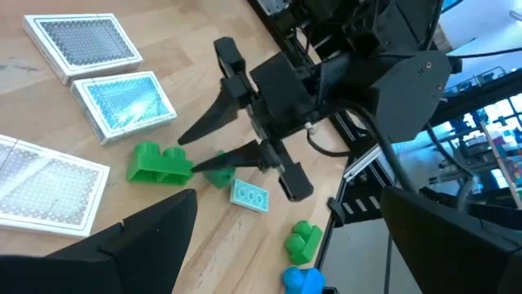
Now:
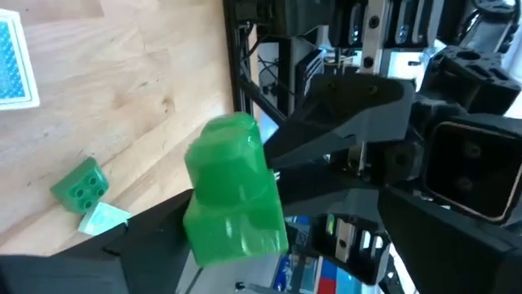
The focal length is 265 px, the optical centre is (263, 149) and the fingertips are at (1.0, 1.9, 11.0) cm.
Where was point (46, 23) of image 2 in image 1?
[167, 76]
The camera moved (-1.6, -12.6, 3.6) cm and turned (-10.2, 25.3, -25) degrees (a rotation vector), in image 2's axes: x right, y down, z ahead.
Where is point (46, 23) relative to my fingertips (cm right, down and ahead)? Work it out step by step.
Match in image 1: (167, 76)
Lens distortion: small
Without the rotation = (167, 76) rotated by (10.2, -25.3, 25) degrees = (58, -90)
Parallax in y = -90 - 23 = -113 px
Pixels from centre = -90 - 149 = -239 px
Depth = (focal length * move down - pixels from centre * move ahead) / parallax = (265 * (-12.6) - (-239) * 3.6) / (-113) = (-3339 - (-860.4)) / (-113) = -2478.6 / (-113) = 21.9 cm
Right of the camera: about -18.2 cm
Down from the camera: about -10.6 cm
From the fingertips = (right, down, depth) - fingertips = (-18.2, -10.6, 21.9) - (1.0, 1.9, 11.0) = (-19.2, -12.5, 10.9) cm
Would the fingertips close on that exact spot? no
